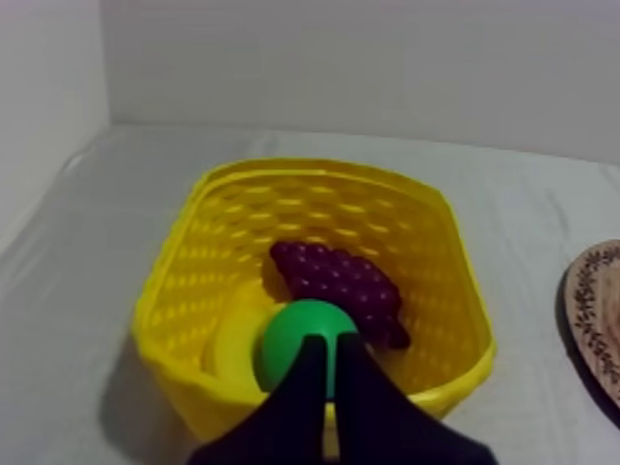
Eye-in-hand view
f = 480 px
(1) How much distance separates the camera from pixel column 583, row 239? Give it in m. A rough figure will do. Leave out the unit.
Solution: 0.49
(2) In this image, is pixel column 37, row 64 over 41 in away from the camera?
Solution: nope
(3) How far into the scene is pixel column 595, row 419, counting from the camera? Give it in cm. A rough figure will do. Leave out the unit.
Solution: 30
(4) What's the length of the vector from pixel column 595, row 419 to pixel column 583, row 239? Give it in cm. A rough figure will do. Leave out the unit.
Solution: 25
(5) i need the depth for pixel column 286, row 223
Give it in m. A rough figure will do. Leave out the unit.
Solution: 0.41
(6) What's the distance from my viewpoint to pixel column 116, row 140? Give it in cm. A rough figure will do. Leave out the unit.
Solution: 69
